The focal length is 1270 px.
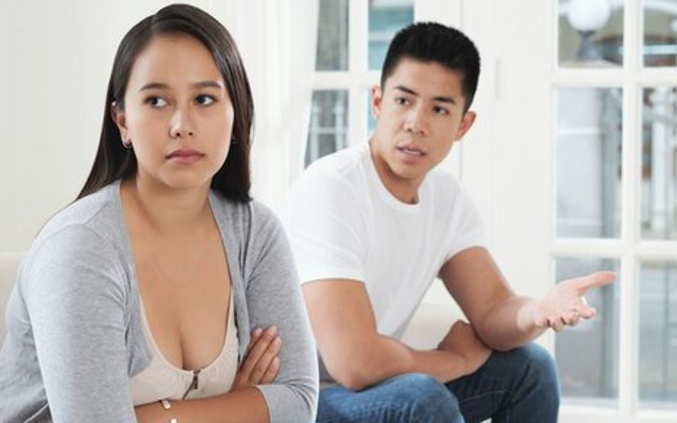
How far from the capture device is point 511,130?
341 cm

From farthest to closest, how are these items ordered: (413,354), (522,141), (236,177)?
(522,141), (413,354), (236,177)

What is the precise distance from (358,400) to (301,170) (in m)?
1.43

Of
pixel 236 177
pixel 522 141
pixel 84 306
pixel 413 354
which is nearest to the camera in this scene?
pixel 84 306

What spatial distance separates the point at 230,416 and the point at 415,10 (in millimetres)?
1964

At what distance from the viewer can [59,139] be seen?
12.0 ft

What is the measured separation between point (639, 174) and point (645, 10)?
458mm

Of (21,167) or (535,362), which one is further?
(21,167)

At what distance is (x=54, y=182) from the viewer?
12.1ft

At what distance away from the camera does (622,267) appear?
3364 millimetres

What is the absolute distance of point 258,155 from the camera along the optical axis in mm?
3435

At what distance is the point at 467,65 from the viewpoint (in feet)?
8.20

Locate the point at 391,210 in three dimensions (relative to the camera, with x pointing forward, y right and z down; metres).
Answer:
(2.45, 0.10, 0.00)

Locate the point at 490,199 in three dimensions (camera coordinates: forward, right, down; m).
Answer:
(3.43, 0.41, -0.03)

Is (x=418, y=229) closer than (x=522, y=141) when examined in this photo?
Yes

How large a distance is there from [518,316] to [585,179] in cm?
128

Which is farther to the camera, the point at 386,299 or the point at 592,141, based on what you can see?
the point at 592,141

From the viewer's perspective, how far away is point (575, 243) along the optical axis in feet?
11.1

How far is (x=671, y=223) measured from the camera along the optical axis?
3531 millimetres

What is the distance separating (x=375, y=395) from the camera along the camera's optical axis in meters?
2.12

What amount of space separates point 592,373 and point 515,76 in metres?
1.10

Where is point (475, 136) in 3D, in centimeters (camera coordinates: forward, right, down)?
(342, 37, -20)

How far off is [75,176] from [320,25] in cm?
84
